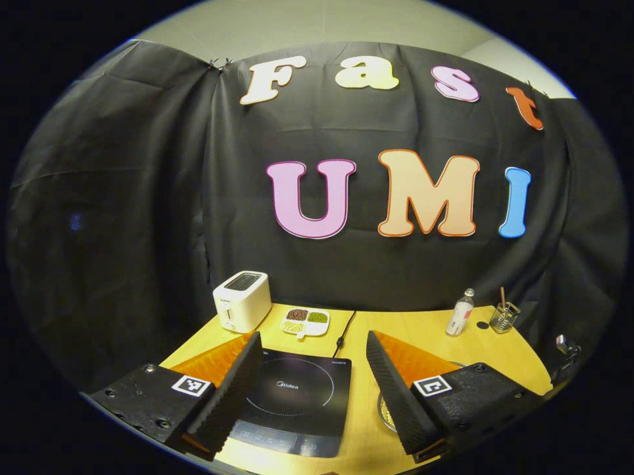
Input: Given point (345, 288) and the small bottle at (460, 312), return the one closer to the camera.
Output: The small bottle at (460, 312) is in front.
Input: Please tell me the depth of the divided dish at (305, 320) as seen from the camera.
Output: It's about 66 centimetres away.
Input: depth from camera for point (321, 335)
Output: 60 centimetres, roughly.
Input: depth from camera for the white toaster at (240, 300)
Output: Depth: 55 centimetres.
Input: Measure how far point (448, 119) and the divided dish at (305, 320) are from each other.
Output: Close to 93 centimetres.
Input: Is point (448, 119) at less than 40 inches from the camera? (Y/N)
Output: Y
